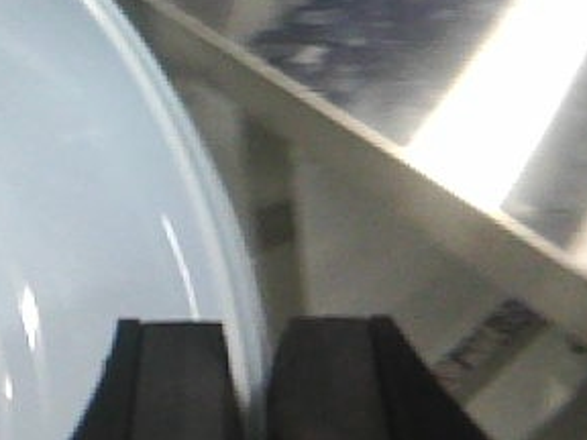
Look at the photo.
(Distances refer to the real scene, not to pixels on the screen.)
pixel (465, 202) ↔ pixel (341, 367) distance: 34.8 cm.
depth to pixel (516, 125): 47.0 cm.
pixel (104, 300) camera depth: 18.6 cm.
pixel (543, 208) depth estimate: 43.5 cm.
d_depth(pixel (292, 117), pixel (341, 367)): 40.9 cm.
